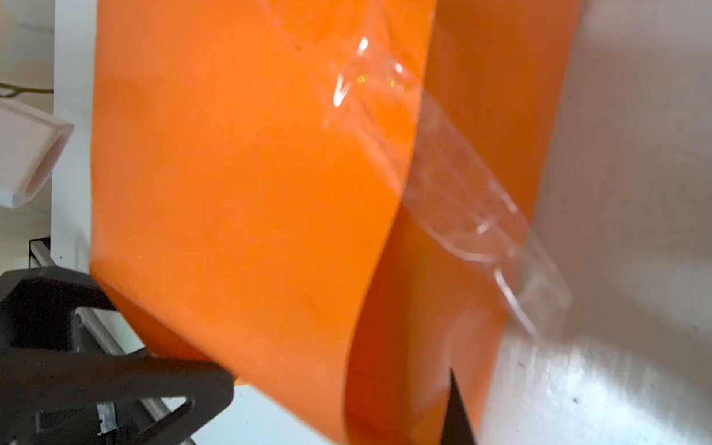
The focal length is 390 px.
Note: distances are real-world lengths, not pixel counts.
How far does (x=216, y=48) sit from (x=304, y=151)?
0.033 m

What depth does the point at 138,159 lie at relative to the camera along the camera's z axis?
11.4 centimetres

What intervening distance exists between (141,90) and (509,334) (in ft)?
0.424

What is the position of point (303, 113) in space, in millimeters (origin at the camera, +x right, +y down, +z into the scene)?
(-8, -18, 68)

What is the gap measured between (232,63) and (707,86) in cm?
11.2

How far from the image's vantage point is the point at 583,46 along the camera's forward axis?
98mm

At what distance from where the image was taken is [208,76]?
0.283 ft

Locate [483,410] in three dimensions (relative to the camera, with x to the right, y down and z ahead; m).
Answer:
(0.047, 0.062, 0.141)

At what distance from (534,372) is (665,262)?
0.054 metres

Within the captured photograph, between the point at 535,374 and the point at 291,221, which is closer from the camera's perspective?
the point at 291,221

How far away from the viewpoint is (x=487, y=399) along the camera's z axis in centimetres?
14.1

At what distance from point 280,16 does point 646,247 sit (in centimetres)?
10.6

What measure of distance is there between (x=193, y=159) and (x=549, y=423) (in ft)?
0.420

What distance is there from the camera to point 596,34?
0.312ft

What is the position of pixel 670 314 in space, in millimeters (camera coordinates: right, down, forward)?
(86, 24, 95)

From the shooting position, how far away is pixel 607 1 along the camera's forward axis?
9.2 cm

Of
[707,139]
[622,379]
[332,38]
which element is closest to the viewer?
[332,38]

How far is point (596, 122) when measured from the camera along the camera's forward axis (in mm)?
99

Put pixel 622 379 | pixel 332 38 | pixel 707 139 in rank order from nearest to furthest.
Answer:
1. pixel 332 38
2. pixel 707 139
3. pixel 622 379

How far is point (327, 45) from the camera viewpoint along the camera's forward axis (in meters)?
0.062

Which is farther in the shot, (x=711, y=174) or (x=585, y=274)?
(x=585, y=274)

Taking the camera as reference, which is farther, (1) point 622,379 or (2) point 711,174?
(1) point 622,379

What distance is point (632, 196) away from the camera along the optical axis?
0.097m
